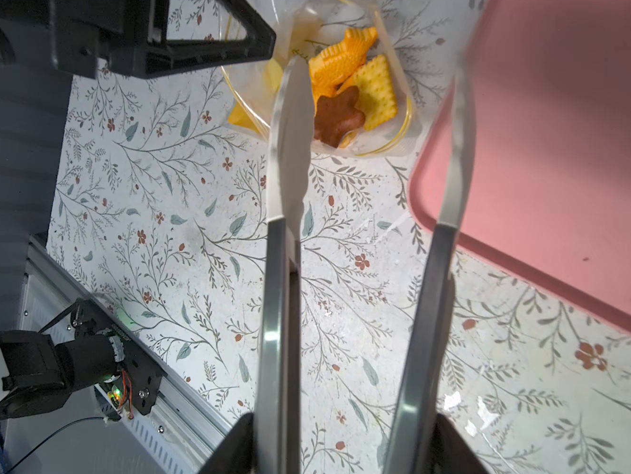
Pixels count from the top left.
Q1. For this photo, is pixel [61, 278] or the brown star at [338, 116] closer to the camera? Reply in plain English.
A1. The brown star at [338, 116].

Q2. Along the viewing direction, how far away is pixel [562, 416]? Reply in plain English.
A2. Around 8.0 inches.

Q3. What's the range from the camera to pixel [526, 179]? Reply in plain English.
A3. The depth is 8.5 inches.

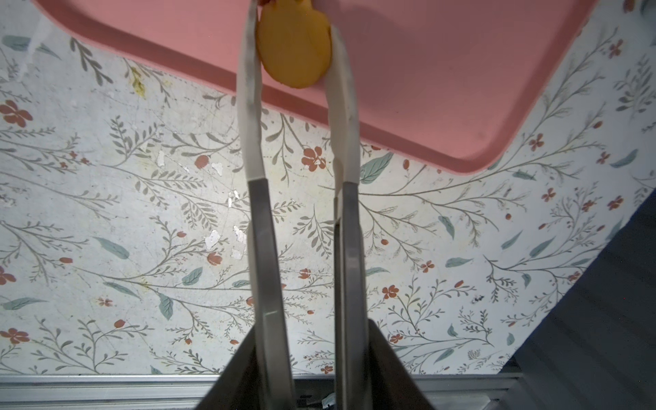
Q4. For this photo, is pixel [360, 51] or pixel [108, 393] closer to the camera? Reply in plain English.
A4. Pixel [360, 51].

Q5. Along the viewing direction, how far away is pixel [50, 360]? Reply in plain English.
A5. Around 8.3 inches.

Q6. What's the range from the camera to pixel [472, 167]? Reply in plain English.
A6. The depth is 7.4 inches.

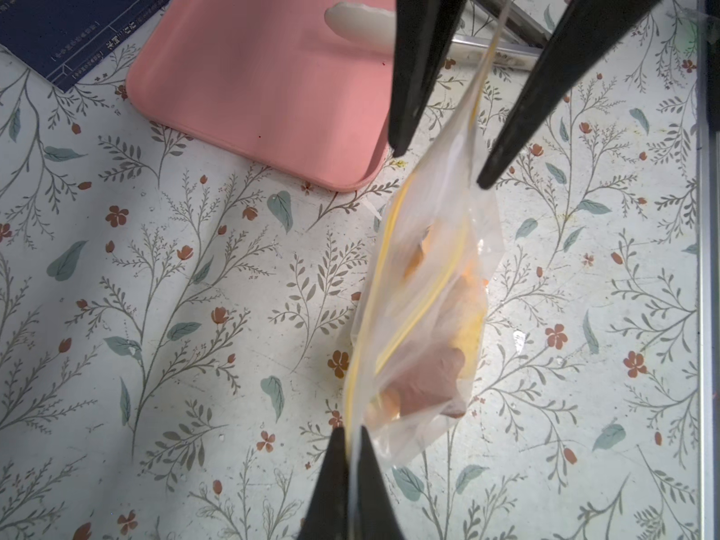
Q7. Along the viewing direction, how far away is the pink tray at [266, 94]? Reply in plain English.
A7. Around 10.2 inches.

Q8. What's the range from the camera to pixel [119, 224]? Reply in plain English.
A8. The depth is 8.8 inches.

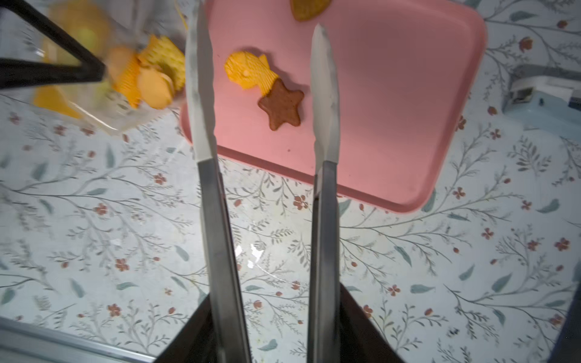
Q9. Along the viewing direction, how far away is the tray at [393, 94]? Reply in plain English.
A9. Around 9.3 inches.

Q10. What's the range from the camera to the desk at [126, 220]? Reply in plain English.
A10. The depth is 10.4 inches.

